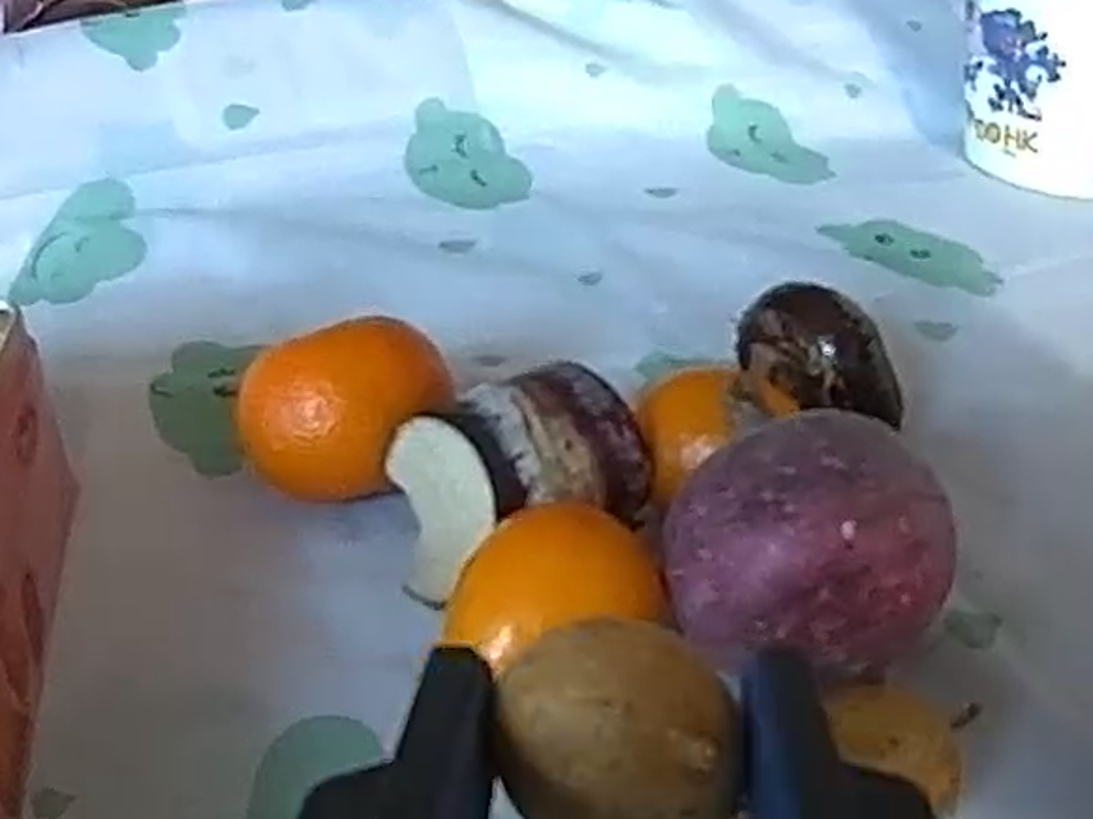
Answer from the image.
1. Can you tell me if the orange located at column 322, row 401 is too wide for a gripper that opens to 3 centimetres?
Yes.
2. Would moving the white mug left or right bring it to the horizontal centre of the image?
Left.
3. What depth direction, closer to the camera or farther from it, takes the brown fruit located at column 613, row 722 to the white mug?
Farther.
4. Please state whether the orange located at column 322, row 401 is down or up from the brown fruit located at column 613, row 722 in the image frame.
Up.
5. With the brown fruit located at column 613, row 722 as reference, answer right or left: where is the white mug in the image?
Right.
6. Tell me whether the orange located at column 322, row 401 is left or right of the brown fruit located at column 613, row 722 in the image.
Left.
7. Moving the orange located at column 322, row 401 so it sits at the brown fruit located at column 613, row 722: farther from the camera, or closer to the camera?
Closer.
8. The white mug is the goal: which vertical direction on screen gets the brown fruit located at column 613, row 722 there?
Up.
